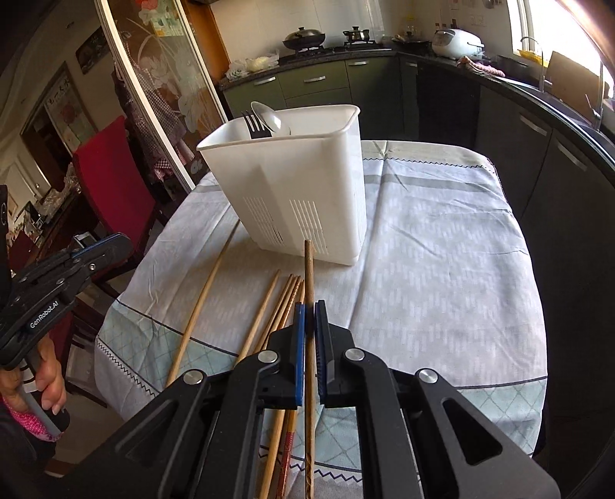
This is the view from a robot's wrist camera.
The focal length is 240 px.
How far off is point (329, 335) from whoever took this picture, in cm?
9.1 cm
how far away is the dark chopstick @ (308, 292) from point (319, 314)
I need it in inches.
1.1 in
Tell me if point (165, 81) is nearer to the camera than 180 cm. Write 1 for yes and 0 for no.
1
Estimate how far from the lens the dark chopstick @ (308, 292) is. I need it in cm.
13.2 cm
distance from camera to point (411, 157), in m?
0.360 m
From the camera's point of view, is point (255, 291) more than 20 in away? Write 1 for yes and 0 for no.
0
